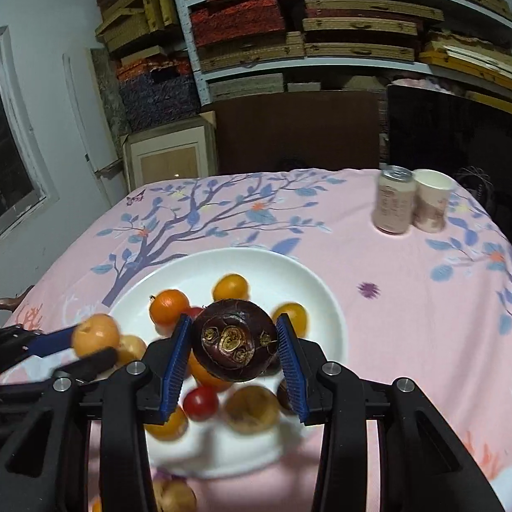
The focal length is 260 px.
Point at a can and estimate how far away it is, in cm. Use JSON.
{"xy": [393, 214], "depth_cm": 31.5}
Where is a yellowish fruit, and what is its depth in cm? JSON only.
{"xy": [232, 287], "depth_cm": 26.5}
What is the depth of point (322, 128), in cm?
104.5
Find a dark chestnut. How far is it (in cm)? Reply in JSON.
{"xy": [234, 337], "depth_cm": 10.8}
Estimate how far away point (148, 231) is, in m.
0.47
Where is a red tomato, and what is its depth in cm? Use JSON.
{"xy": [200, 404], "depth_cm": 17.7}
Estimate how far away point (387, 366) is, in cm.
19.2
